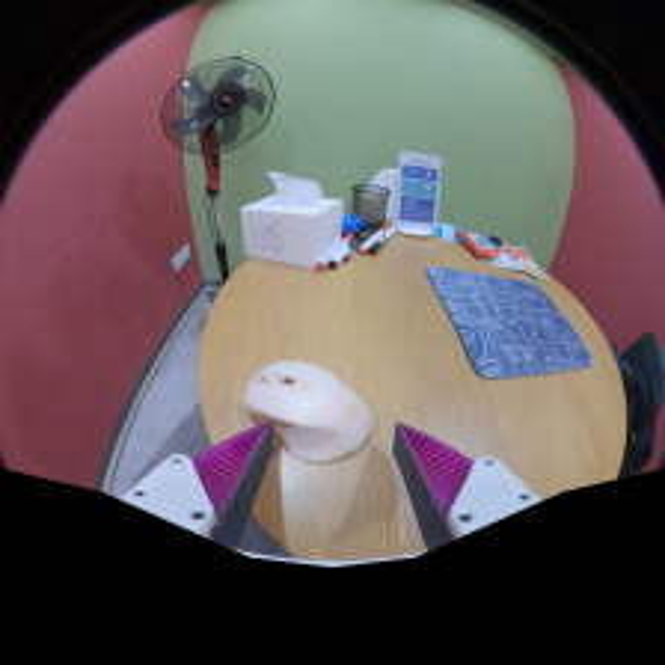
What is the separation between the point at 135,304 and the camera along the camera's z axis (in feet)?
3.109

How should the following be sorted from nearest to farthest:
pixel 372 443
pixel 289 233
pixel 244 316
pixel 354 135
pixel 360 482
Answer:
pixel 360 482, pixel 372 443, pixel 244 316, pixel 289 233, pixel 354 135

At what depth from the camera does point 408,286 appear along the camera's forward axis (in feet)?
1.273

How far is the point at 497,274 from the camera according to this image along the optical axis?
0.452 m

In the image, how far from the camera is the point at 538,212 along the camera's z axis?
1086mm

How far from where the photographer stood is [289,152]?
1.063 meters

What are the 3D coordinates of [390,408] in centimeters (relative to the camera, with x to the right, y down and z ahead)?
(5.3, 7.1, 23.0)

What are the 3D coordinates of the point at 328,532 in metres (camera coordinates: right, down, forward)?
(-0.004, 0.145, 0.144)

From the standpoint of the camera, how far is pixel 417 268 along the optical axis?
0.436m

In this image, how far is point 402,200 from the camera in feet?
1.677

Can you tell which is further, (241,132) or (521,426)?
(241,132)

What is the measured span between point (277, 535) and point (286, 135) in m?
1.420

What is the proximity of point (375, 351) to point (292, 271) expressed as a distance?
0.206 metres

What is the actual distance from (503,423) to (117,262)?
129.4 centimetres

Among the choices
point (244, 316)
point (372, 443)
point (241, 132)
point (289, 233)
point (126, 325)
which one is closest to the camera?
point (372, 443)

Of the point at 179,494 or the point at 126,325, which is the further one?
the point at 126,325

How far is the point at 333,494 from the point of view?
0.553 feet

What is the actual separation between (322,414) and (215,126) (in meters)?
1.049

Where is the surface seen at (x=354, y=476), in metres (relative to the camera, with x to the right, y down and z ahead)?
(0.017, 0.113, 0.181)

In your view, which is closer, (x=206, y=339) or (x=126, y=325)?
(x=206, y=339)

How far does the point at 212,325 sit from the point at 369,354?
0.652 ft

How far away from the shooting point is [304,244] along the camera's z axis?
38.8 centimetres

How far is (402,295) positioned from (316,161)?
109.4 cm
